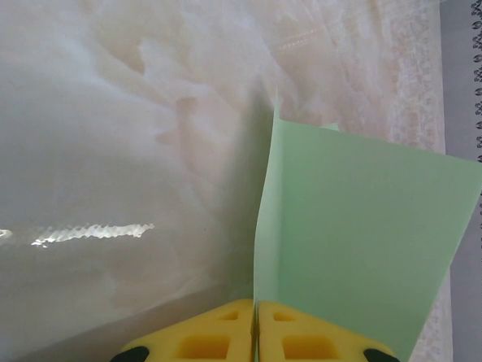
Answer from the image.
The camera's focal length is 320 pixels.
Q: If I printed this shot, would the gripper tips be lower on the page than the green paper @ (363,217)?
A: Yes.
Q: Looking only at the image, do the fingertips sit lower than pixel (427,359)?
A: No.
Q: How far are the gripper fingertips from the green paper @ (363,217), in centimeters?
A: Estimated at 5.5cm.
